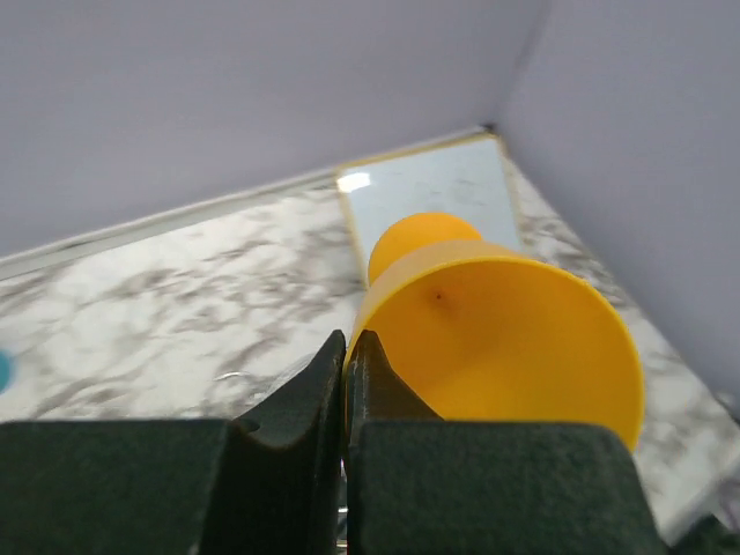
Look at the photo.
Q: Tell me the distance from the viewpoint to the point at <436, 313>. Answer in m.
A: Seen from the camera, the point at <436, 313> lies at a depth of 0.193 m.
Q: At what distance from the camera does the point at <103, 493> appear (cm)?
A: The camera sees the point at <103, 493> at a depth of 3.0 cm.
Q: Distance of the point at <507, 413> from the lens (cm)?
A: The estimated depth of the point at <507, 413> from the camera is 16.7 cm.
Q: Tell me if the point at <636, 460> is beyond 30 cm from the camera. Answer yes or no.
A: yes
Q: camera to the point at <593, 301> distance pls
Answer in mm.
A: From the lens, the point at <593, 301> is about 131 mm away.
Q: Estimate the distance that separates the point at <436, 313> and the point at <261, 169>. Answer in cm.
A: The point at <436, 313> and the point at <261, 169> are 63.6 cm apart.
